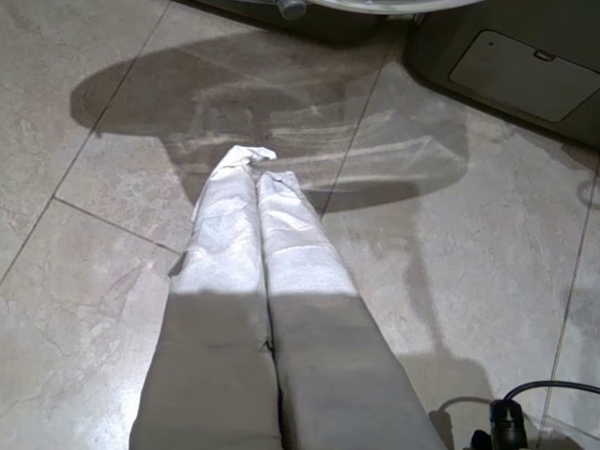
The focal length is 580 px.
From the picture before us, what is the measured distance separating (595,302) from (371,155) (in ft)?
1.139

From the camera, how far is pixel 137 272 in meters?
0.753

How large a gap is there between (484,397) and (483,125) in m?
0.389

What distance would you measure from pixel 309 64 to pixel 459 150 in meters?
0.252

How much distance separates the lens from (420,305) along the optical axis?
803 mm

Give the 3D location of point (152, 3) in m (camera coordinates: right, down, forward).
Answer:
(-0.233, -0.353, 0.902)

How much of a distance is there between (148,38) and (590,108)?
0.625 m

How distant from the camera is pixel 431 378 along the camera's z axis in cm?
77.2

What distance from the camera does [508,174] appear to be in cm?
89.4

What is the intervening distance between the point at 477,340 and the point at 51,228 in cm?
57.5

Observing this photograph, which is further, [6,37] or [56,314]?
[6,37]

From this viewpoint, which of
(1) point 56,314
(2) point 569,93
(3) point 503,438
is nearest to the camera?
(3) point 503,438

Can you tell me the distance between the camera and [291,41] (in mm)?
916

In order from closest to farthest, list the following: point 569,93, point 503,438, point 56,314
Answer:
point 503,438 → point 56,314 → point 569,93

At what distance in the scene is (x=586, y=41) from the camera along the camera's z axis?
752 mm

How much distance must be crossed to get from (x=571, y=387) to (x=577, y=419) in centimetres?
3.7

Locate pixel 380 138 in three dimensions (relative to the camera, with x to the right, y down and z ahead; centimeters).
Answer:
(11.2, -12.6, 88.0)

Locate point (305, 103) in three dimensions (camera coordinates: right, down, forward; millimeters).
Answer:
(4, -180, 882)

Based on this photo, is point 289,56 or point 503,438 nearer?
point 503,438

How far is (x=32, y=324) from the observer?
27.79 inches

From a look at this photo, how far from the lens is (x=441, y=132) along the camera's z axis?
90.0cm

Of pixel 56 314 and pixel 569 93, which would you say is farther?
pixel 569 93

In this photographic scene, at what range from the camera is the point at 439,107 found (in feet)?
3.002
